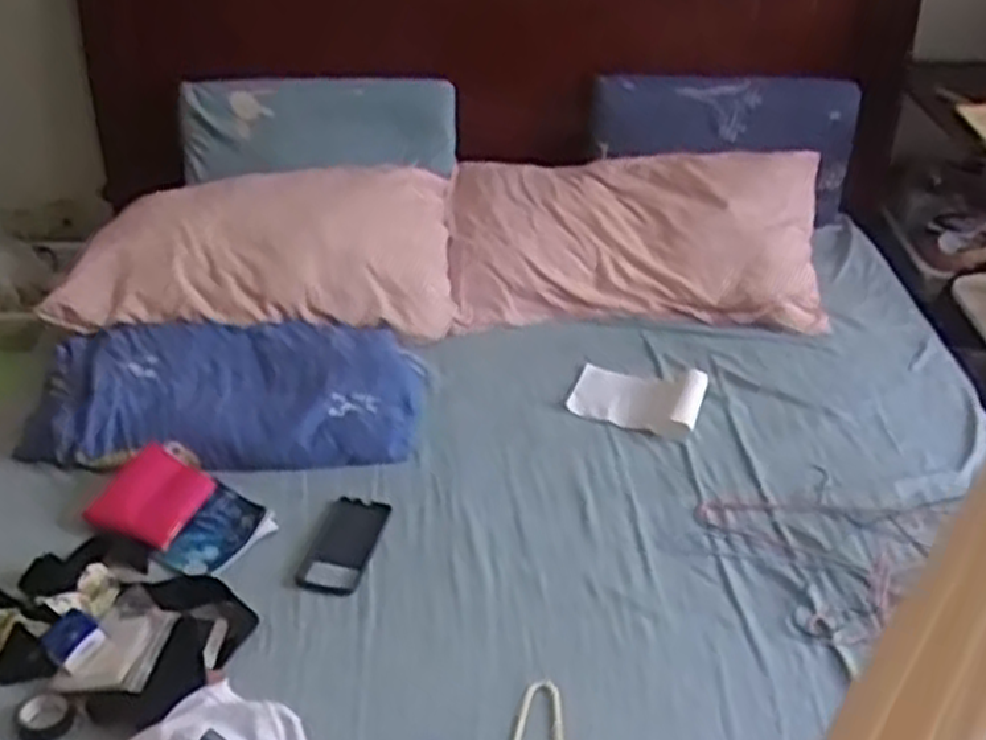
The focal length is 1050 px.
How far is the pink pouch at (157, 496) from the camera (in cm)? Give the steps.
Edges: (163, 446), (95, 528)
Physical span ≈ 14.1 cm
Span in the image = √((163 − 95)² + (528 − 446)²) = 107 px
Distance from the camera = focal length × physical span / span in the image = 1050 × 14.1 / 107 = 138.4 cm
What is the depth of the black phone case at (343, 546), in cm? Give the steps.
Edges: (360, 498), (317, 591)
Physical span ≈ 13.2 cm
Span in the image = √((360 − 317)² + (591 − 498)²) = 102 px
Distance from the camera = focal length × physical span / span in the image = 1050 × 13.2 / 102 = 135.9 cm
